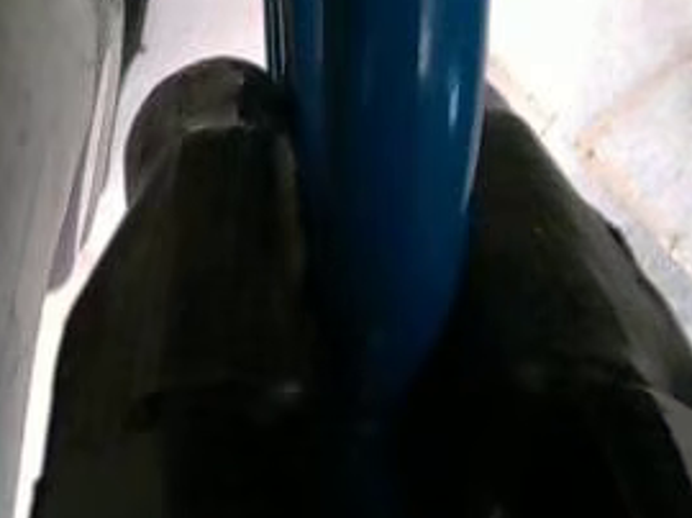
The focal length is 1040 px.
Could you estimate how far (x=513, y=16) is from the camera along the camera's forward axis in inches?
23.68

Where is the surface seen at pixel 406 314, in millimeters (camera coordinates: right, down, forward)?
(3, 3, 64)

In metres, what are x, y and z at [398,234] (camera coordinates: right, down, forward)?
(0.003, -0.002, 0.062)

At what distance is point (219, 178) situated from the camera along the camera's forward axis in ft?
0.230

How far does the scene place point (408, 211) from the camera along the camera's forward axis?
62 mm

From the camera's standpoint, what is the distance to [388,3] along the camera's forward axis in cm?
5.9

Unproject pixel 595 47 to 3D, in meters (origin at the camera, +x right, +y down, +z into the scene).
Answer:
(0.143, -0.124, 0.615)

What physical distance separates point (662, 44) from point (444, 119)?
59.9cm

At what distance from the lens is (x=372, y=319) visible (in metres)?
0.064

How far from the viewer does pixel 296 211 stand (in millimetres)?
69

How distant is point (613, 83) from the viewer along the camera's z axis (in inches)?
24.53

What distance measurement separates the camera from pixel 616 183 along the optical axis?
64.1 cm

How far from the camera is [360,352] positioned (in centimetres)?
6.4
